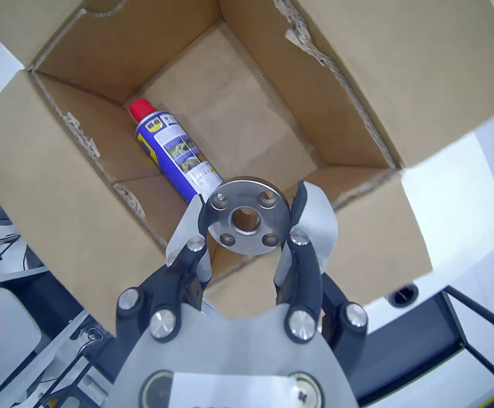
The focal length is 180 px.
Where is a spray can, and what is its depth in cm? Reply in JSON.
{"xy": [160, 133], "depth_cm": 25.6}
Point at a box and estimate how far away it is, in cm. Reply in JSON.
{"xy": [337, 95], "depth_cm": 16.2}
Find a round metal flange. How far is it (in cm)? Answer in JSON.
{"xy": [242, 224], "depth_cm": 11.5}
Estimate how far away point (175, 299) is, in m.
0.067
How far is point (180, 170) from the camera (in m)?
0.261
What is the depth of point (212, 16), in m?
0.259
